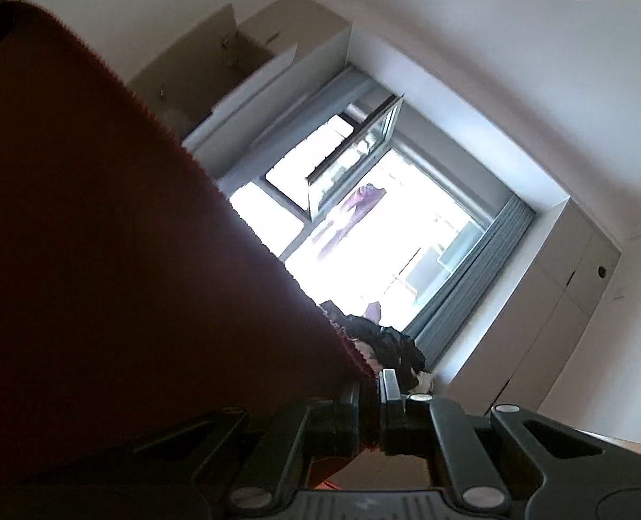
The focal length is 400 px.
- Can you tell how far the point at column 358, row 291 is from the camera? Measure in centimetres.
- About 291.3 cm.
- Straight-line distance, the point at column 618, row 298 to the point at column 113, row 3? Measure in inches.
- About 126.4 in.
